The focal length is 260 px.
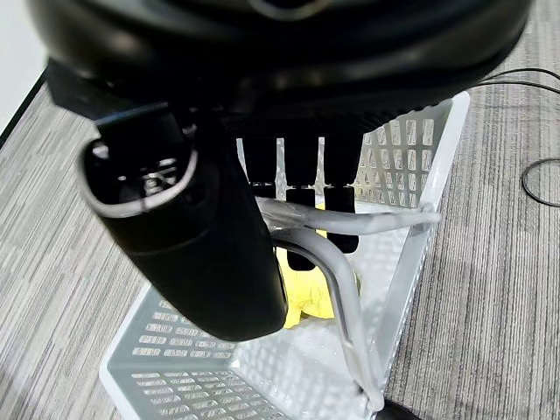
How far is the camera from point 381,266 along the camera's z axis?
14.24 inches

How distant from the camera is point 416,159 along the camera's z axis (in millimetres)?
296

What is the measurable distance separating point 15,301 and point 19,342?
10.07 inches

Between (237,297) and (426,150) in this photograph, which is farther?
(426,150)

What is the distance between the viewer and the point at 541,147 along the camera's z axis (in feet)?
1.864

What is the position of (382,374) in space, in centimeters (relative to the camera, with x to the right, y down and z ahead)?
(8.4, 12.6, 21.3)

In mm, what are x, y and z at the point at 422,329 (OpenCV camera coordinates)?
(280, 216, 518)

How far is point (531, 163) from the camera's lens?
0.563 metres

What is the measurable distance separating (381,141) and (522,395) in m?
0.487

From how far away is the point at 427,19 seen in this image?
42 millimetres

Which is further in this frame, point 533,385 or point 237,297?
point 533,385

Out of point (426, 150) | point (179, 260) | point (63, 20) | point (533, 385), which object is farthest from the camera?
point (533, 385)

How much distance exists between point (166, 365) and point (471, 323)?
0.523 meters

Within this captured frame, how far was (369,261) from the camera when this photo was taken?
14.62 inches

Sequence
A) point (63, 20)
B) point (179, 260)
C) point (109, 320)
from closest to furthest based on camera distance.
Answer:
1. point (63, 20)
2. point (179, 260)
3. point (109, 320)

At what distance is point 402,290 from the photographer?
214mm

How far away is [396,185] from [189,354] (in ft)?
1.078

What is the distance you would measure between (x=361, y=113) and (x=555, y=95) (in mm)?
852

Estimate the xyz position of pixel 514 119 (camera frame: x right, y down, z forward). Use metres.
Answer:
(0.550, -0.232, 0.613)

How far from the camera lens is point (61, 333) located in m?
0.977

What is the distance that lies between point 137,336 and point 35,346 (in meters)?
1.148

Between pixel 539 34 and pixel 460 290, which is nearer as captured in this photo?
pixel 460 290

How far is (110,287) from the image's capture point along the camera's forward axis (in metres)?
0.969
